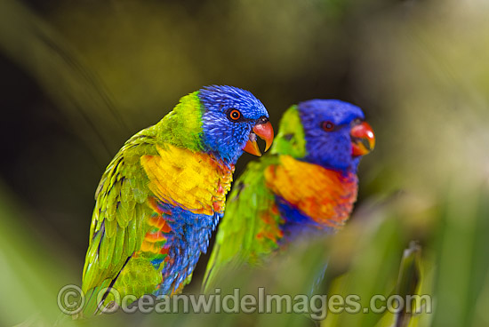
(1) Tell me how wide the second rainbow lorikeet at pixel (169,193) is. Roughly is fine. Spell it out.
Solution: Seventy-nine millimetres.
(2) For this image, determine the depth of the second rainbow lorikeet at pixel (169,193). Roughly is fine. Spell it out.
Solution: Three hundred eighty-six millimetres.
